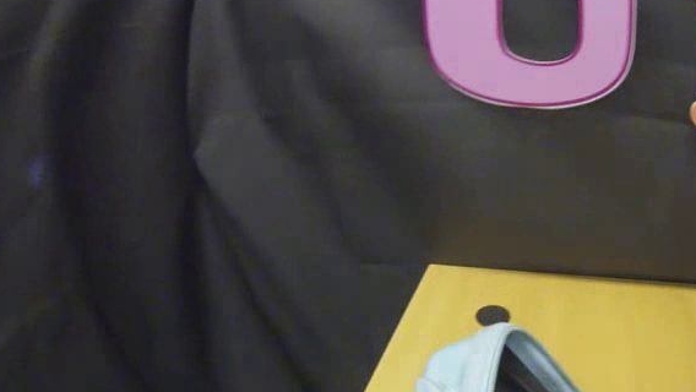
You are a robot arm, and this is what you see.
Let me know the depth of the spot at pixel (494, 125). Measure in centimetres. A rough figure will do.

Close to 54 centimetres.

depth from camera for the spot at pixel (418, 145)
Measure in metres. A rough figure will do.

About 0.60 metres.

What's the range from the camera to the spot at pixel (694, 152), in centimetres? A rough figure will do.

Roughly 41 centimetres.

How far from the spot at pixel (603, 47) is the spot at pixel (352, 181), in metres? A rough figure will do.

Roughly 0.46 metres.

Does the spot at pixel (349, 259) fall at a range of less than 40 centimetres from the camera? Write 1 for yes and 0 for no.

0

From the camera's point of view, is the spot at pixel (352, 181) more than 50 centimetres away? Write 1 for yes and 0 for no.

1

